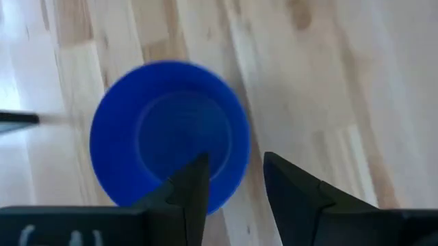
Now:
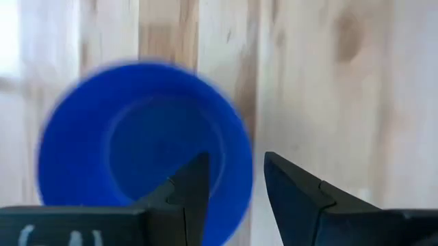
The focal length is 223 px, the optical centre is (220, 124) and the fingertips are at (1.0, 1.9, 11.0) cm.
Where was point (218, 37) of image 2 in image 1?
[200, 38]
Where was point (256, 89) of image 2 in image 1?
[240, 68]
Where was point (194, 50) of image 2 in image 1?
[185, 52]
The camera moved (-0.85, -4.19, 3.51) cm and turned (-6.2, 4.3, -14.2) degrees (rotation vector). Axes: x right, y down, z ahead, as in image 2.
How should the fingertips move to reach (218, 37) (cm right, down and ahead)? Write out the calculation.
In image 1: (200, 38)
Lens distortion: small
Corrected for the turn = (200, 38) rotated by (6.2, -4.3, 14.2) degrees = (208, 4)
Parallax in y = 4 - 37 = -33 px
Pixels from centre = 4 - 124 = -120 px
Depth = (focal length * move down - pixels from centre * move ahead) / parallax = (223 * (-4.19) - (-120) * 3.51) / (-33) = (-934.37 - (-421.2)) / (-33) = -513.17 / (-33) = 15.6 cm
Right of the camera ≈ -0.1 cm
Down from the camera ≈ -6.2 cm
From the fingertips = (right, down, depth) - fingertips = (-0.1, -6.2, 15.6) - (1.0, 1.9, 11.0) = (-1.1, -8.1, 4.6) cm
Between the fingers? no
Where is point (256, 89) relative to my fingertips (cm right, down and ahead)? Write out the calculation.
In image 1: (240, 68)
Lens distortion: small
Corrected for the turn = (240, 68) rotated by (6.2, -4.3, 14.2) degrees = (240, 47)
Parallax in y = 47 - 89 = -42 px
Pixels from centre = 47 - 124 = -77 px
Depth = (focal length * move down - pixels from centre * move ahead) / parallax = (223 * (-4.19) - (-77) * 3.51) / (-42) = (-934.37 - (-270.27)) / (-42) = -664.1 / (-42) = 15.8 cm
Right of the camera = (x - centre x) * depth / focal length = (256 - 220) * 15.8 / 223 = 2.6 cm
Down from the camera = (y - centre y) * depth / focal length = (89 - 124) * 15.8 / 223 = -2.5 cm
From the fingertips = (right, down, depth) - fingertips = (2.6, -2.5, 15.8) - (1.0, 1.9, 11.0) = (1.6, -4.4, 4.8) cm
Between the fingers? no
